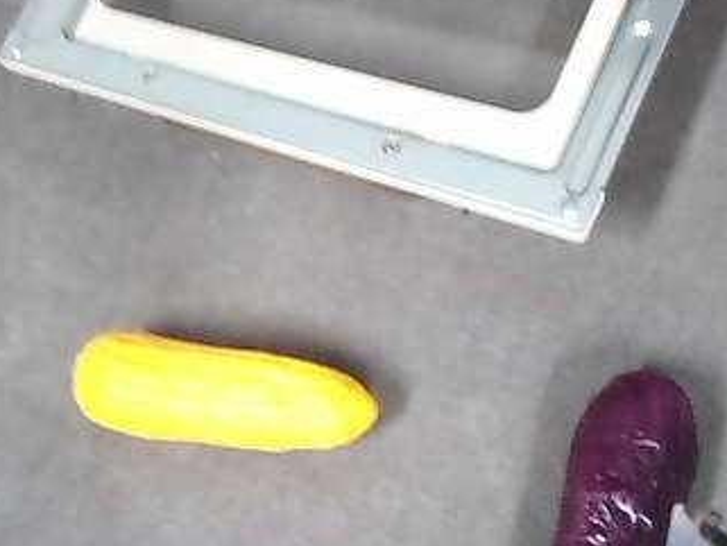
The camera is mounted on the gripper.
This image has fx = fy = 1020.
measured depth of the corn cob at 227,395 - 40.7 cm
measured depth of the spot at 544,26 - 46.0 cm
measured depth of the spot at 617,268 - 41.7 cm
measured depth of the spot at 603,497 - 35.5 cm
